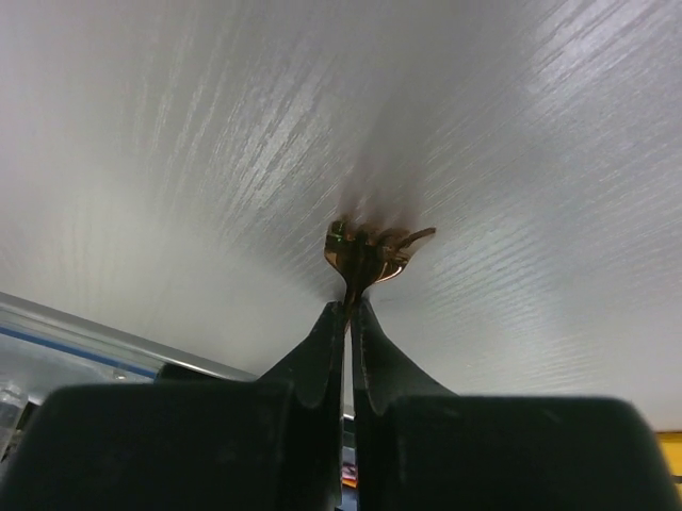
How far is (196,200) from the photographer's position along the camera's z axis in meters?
0.112

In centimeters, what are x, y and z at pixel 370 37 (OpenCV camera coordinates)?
(0.4, -3.4, 6.5)

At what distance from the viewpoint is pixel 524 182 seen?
8.4cm

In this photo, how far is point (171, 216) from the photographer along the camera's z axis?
0.399 feet

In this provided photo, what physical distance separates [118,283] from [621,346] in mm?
193

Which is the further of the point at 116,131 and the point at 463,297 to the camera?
the point at 463,297

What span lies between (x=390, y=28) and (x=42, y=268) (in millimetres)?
187

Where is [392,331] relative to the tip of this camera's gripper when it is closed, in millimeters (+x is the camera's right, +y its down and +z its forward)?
(17, 10, 13)

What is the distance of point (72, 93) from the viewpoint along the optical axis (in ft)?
0.284

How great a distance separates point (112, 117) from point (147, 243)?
57mm

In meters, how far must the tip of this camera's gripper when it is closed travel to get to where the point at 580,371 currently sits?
0.093

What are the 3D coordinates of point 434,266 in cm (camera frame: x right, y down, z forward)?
(2.5, 0.3, 11.7)

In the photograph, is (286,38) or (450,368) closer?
(286,38)

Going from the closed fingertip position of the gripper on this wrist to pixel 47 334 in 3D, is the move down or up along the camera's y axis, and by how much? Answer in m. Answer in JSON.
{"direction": "down", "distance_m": 0.034}

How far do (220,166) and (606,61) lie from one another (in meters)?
0.078

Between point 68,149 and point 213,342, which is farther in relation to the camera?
point 213,342

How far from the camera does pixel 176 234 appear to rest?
130mm

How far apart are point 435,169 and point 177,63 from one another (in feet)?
0.174

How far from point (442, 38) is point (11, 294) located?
0.257 metres

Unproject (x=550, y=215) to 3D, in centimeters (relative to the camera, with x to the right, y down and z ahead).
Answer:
(4.5, -0.9, 9.0)

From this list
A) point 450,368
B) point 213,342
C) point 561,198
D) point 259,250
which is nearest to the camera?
point 561,198

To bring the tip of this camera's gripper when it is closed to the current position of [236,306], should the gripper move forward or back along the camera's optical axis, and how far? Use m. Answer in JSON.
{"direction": "forward", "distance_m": 0.022}

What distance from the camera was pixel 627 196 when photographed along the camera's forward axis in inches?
3.21

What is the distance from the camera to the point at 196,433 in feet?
0.104

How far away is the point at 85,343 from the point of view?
278 mm

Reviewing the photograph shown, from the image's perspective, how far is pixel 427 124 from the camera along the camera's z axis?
7.6 centimetres

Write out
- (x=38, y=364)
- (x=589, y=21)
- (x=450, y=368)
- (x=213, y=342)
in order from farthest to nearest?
1. (x=38, y=364)
2. (x=213, y=342)
3. (x=450, y=368)
4. (x=589, y=21)
